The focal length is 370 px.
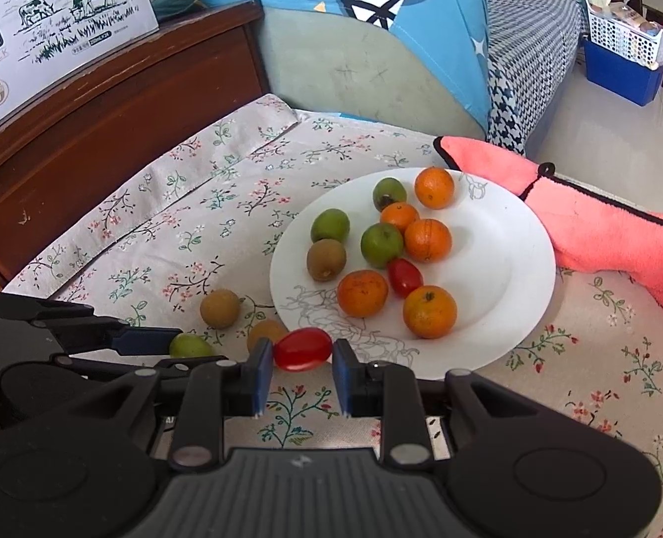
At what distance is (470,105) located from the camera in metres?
0.357

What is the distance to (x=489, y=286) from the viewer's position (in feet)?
0.757

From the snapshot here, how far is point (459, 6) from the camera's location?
0.283 meters

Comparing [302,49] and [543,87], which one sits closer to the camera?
[302,49]

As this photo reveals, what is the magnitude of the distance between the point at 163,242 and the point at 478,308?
11.18 inches

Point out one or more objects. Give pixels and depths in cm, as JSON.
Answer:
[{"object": "red cherry tomato", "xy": [303, 348], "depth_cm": 14.2}]

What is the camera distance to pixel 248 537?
0.039m

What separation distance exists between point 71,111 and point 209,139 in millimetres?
175

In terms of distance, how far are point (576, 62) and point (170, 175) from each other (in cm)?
191.0

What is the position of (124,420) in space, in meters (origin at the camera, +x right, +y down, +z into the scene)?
(-0.040, 0.031, 0.061)

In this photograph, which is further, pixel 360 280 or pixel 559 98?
pixel 559 98

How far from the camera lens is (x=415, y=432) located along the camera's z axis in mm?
66

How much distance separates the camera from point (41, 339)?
0.440ft

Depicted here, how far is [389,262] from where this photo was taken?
24.4 centimetres

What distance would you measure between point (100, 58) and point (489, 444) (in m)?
0.479

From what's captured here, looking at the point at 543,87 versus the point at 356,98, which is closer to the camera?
the point at 356,98

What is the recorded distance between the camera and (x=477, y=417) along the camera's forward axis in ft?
0.223

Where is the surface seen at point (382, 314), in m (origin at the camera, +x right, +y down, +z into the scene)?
(0.032, 0.029, 0.233)
